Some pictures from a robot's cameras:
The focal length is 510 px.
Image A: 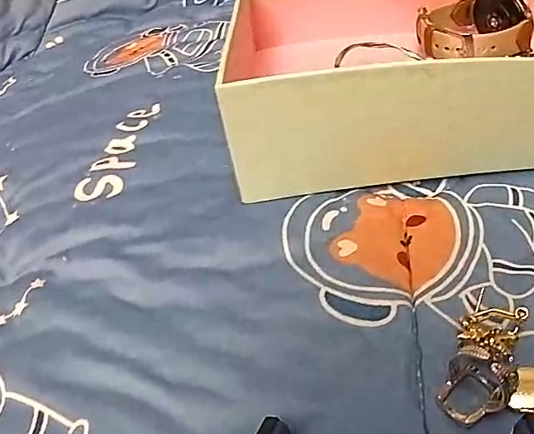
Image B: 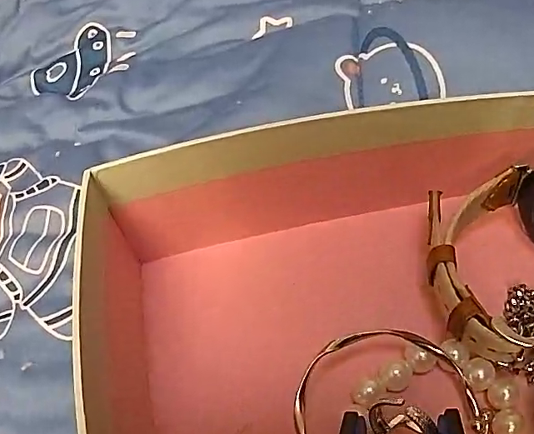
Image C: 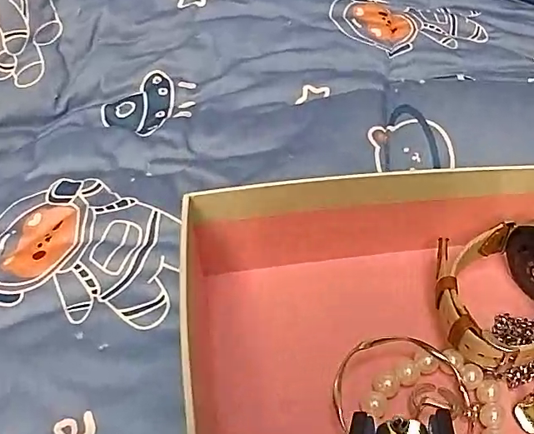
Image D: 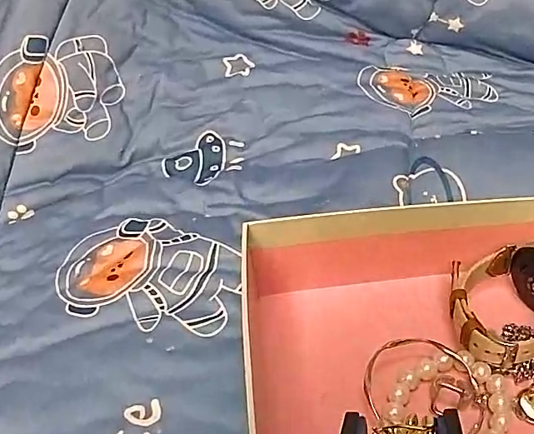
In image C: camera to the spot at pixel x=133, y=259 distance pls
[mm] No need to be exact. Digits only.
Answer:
223
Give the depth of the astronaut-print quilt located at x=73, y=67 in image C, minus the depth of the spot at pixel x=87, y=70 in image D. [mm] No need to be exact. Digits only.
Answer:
-48
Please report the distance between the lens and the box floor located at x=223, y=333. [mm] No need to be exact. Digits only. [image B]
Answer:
155
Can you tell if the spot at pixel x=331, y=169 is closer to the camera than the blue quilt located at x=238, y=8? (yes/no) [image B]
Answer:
yes
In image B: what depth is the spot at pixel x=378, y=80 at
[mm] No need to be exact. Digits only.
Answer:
194
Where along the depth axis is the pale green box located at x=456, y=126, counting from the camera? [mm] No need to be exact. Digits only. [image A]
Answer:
169
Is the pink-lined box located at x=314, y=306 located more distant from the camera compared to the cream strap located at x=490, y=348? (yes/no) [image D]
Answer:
yes
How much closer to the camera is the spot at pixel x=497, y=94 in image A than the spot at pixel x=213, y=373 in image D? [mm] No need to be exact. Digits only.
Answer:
65
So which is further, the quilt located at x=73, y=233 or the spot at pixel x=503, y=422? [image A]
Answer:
quilt located at x=73, y=233
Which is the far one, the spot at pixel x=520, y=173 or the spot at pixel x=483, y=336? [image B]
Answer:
spot at pixel x=520, y=173
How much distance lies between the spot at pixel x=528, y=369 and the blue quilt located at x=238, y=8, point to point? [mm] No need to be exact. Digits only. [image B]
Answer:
223
